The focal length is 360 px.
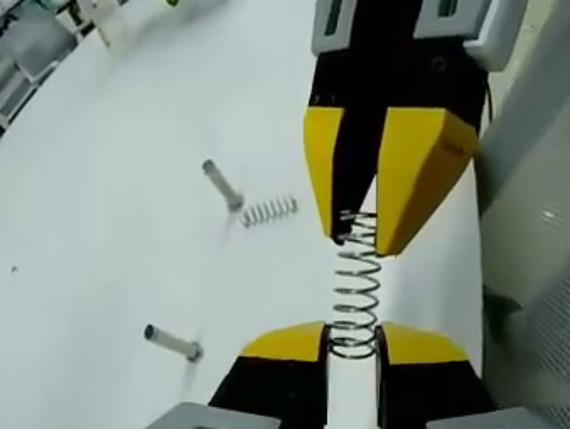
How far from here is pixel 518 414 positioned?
5.2 centimetres

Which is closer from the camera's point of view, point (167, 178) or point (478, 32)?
point (478, 32)

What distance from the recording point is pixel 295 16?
0.536m

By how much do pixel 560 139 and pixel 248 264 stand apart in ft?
0.868

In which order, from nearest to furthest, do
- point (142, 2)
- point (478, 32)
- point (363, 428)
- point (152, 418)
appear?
point (478, 32)
point (363, 428)
point (152, 418)
point (142, 2)

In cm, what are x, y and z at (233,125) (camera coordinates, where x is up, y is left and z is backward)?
(10.2, 6.3, -41.3)

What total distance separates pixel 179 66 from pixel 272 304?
1.539 feet

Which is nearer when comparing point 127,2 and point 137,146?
point 137,146

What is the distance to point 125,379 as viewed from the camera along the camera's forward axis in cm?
27.8

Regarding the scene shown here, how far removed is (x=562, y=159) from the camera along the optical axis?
0.198 m

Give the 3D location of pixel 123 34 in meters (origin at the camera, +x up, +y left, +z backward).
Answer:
(0.459, 0.468, -0.824)

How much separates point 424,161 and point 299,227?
215mm

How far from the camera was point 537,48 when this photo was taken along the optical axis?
18.3cm

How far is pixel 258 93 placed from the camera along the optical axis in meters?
0.433

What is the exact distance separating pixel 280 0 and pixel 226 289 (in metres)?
0.558

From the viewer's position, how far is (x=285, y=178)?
0.338 meters

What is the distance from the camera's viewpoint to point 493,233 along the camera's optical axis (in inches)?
11.15

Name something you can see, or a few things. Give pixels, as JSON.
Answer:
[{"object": "spring", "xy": [354, 281]}]
